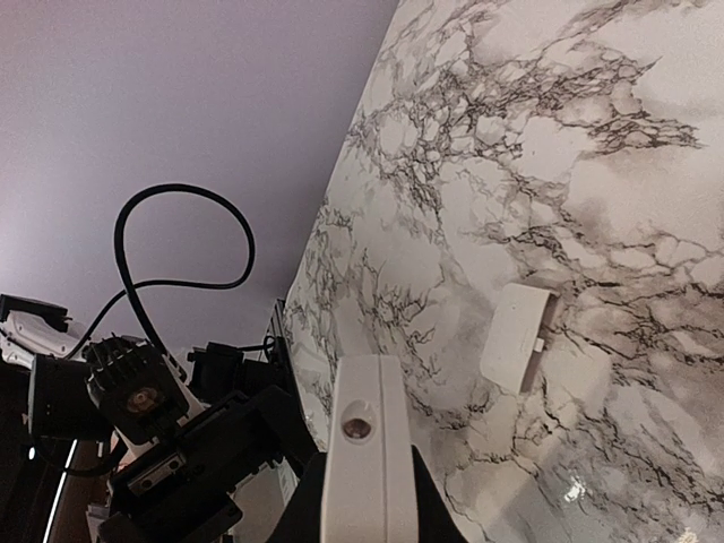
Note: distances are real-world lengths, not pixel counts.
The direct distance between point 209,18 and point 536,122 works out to 581 mm.
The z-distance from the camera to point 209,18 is 535 mm.
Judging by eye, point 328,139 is 660 mm from the camera.
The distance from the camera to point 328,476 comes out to 68 mm.
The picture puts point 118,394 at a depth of 136 mm.
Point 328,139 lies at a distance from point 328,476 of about 651 mm.
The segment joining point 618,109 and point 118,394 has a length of 273 mm.
